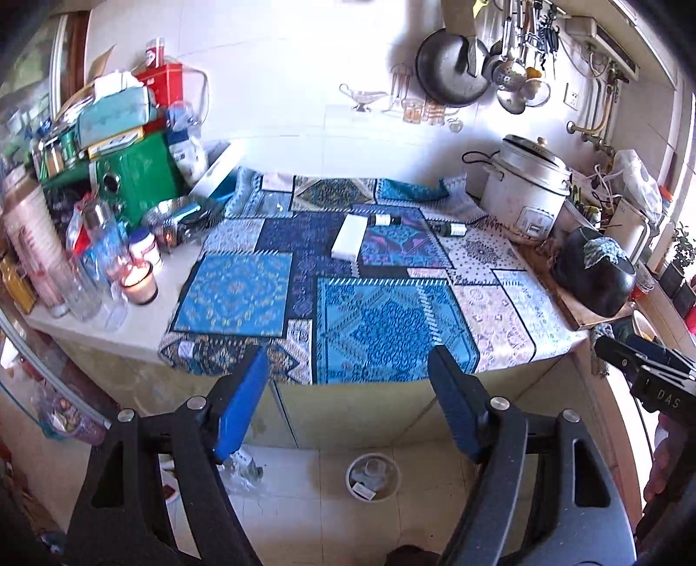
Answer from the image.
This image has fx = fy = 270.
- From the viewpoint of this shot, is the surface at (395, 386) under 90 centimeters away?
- yep
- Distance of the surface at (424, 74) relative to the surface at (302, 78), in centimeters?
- 30.5 centimeters
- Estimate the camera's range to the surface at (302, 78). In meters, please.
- 0.534 meters
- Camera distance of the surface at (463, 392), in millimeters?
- 80 millimeters
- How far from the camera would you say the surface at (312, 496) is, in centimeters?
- 73.9 centimeters
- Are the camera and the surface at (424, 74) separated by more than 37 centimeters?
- yep
